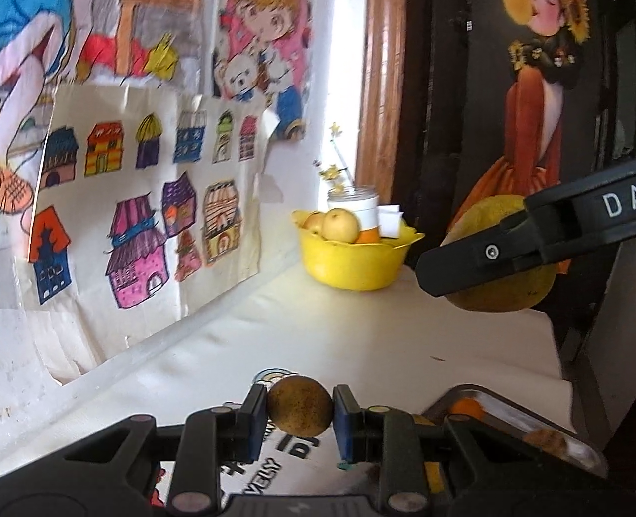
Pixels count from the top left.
Camera distance of the spot at (87, 174) (cm)? -> About 27.0 centimetres
depth from camera for the spot at (427, 152)
Measure in cm. -> About 85.4 centimetres
What distance is the spot at (288, 38) from the camera at (cm)? -> About 51.1 centimetres
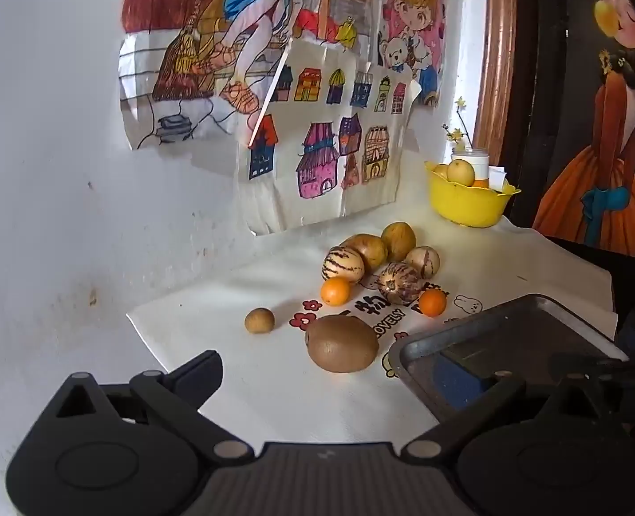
Camera distance of the spot at (483, 189) (cm)? -> About 55.1 centimetres
depth from camera for the spot at (103, 36)
Measure in cm. -> About 20.4 centimetres
What distance is the spot at (593, 317) from the camera at (cm)? -> About 36.9 centimetres
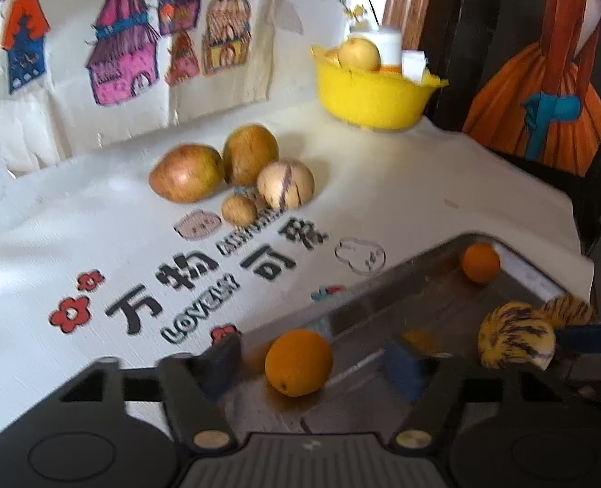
Camera distance of the spot at (229, 130) (cm)? -> About 42.8 centimetres
depth from camera for the spot at (114, 414)
Measure in cm. -> About 6.2 centimetres
What distance is the spot at (39, 307) from the camera at (cm)? -> About 18.2 centimetres
